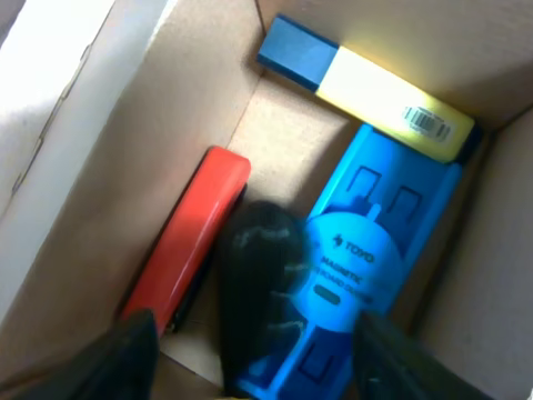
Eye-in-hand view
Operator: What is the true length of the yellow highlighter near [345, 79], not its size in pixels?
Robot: 10.7cm
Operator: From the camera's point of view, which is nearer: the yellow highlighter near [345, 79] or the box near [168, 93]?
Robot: the box
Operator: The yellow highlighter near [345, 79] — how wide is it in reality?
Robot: 2.4cm
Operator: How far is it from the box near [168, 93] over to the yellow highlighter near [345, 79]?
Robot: 8.3cm
